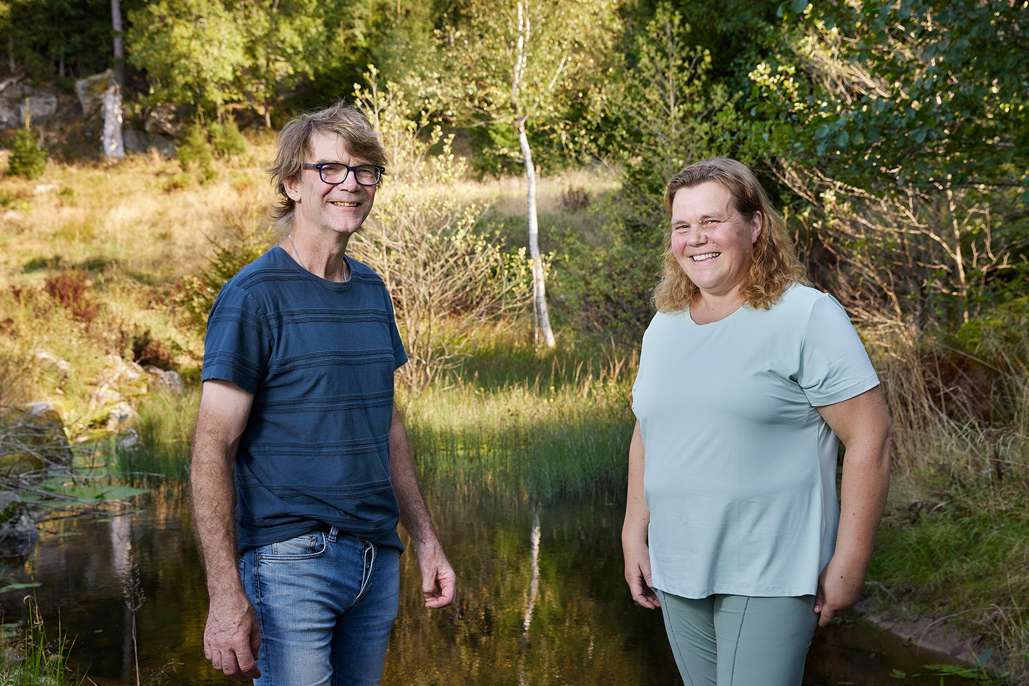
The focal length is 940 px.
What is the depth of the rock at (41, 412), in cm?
861.7
